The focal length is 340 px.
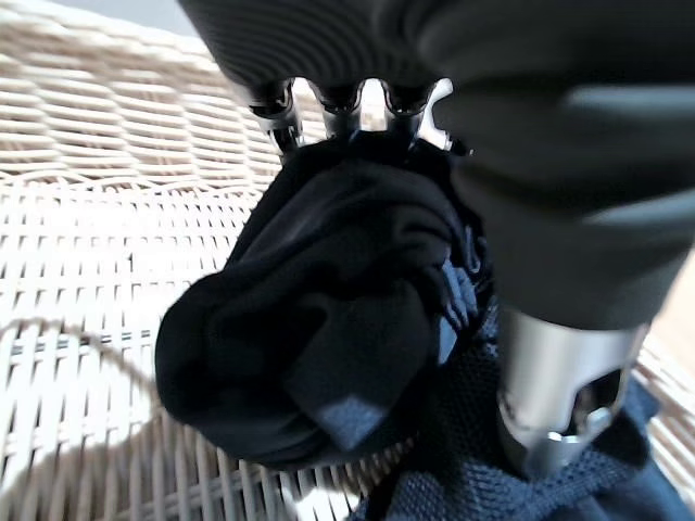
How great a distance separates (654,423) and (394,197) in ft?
0.608

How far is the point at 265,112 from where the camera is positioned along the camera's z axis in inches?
4.56

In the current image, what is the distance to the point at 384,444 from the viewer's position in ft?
0.348

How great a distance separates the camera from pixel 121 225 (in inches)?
7.86

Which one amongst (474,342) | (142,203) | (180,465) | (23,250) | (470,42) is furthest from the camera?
(142,203)

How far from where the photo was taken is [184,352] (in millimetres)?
93

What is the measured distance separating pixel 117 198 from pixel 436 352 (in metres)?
0.215

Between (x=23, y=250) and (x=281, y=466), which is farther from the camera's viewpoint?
(x=23, y=250)

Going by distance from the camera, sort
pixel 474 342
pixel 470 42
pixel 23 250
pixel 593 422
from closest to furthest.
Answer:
pixel 470 42
pixel 593 422
pixel 474 342
pixel 23 250

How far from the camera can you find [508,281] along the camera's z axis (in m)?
0.065

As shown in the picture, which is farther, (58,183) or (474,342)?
(58,183)

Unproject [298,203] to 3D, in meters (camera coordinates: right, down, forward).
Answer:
(-0.019, -0.026, 0.116)

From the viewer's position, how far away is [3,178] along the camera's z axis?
190 millimetres

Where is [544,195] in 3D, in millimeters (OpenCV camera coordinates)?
(29, -13, 53)

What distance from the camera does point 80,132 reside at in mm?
192

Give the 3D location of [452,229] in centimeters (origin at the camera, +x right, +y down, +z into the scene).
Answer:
(3.1, -1.6, 10.8)

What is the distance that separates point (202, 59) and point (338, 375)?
19.2cm

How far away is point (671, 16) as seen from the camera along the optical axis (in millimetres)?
39

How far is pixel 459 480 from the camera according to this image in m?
0.095

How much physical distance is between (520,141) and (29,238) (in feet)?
0.748

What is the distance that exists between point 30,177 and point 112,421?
6.18 inches

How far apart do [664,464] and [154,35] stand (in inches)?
13.10

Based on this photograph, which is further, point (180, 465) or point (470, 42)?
point (180, 465)
